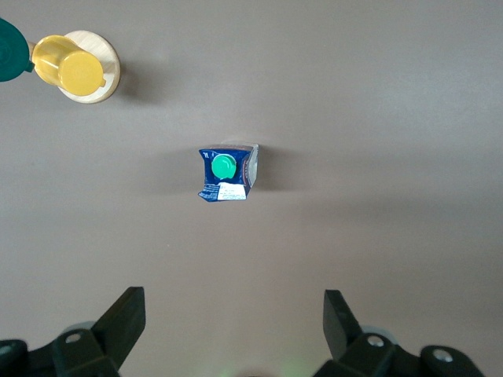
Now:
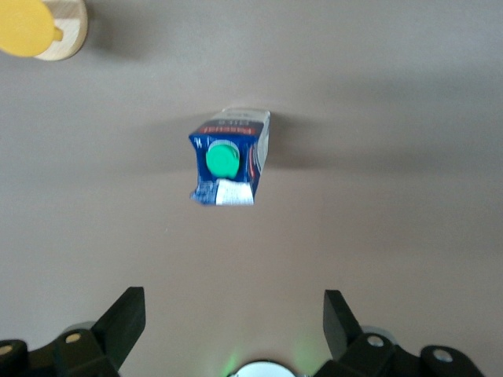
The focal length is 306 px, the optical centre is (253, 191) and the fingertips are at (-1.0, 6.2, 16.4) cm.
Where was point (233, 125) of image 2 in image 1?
[231, 146]
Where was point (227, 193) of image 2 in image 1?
[226, 192]
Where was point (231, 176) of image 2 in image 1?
[230, 178]
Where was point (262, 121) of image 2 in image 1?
[252, 146]
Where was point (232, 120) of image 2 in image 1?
[229, 144]
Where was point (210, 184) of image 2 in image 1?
[213, 186]
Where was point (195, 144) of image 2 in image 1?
[203, 156]
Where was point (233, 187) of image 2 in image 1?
[230, 188]
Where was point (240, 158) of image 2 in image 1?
[236, 165]
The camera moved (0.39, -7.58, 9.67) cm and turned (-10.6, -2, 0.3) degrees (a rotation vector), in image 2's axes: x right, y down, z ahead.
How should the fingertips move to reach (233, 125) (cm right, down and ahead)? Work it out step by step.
In image 1: (231, 146)
Lens distortion: small
Without the rotation = (231, 146) rotated by (10.6, 2, -0.3) degrees = (241, 86)
Parallax in y = 86 − 125 = -39 px
Pixels from centre = 86 − 191 = -105 px
Depth = (focal length × move down − pixels from centre × move ahead) ÷ parallax = (306 × (-7.58) − (-105) × 9.67) ÷ (-39) = (-2319.48 − (-1015.35)) ÷ (-39) = -1304.13 ÷ (-39) = 33.4 cm
Right of the camera = (x − centre x) × depth ÷ focal length = (233 − 253) × 33.4 ÷ 306 = -2.2 cm
Down from the camera = (y − centre y) × depth ÷ focal length = (125 − 191) × 33.4 ÷ 306 = -7.2 cm
Offset = (right, down, depth) − fingertips = (-2.2, -7.2, 33.4) − (-1.0, 6.2, 16.4) = (-1.2, -13.4, 17.0) cm
Between the fingers? no
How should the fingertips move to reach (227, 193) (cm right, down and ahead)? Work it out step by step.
In image 1: (226, 192)
Lens distortion: small
Without the rotation = (226, 192) rotated by (10.6, 2, -0.3) degrees = (236, 135)
Parallax in y = 135 − 193 = -58 px
Pixels from centre = 135 − 191 = -56 px
Depth = (focal length × move down − pixels from centre × move ahead) ÷ parallax = (306 × (-7.58) − (-56) × 9.67) ÷ (-58) = (-2319.48 − (-541.52)) ÷ (-58) = -1777.96 ÷ (-58) = 30.7 cm
Right of the camera = (x − centre x) × depth ÷ focal length = (227 − 253) × 30.7 ÷ 306 = -2.6 cm
Down from the camera = (y − centre y) × depth ÷ focal length = (193 − 191) × 30.7 ÷ 306 = 0.2 cm
Offset = (right, down, depth) − fingertips = (-2.6, 0.2, 30.7) − (-1.0, 6.2, 16.4) = (-1.6, -6.0, 14.3) cm
Between the fingers? no
